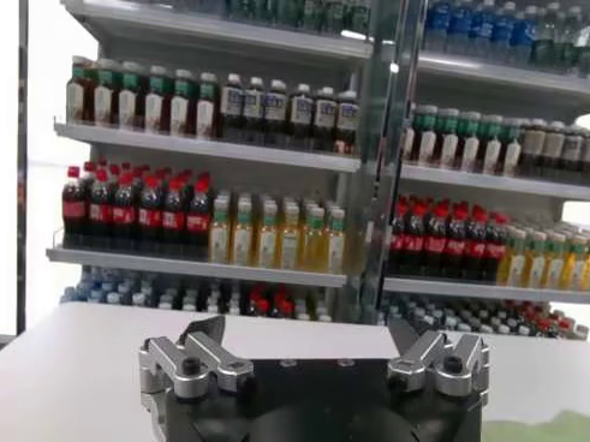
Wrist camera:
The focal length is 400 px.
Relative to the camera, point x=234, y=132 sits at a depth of 120 centimeters.
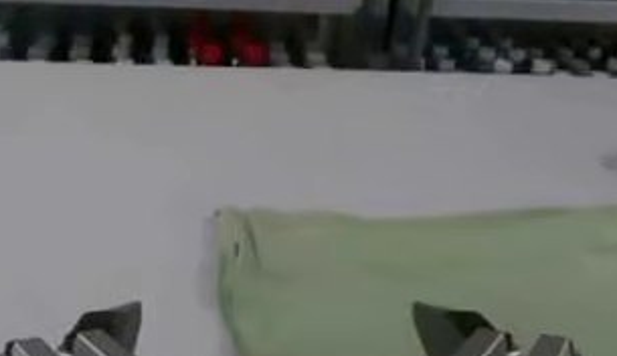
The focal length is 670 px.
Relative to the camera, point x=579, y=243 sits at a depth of 44 centimeters.
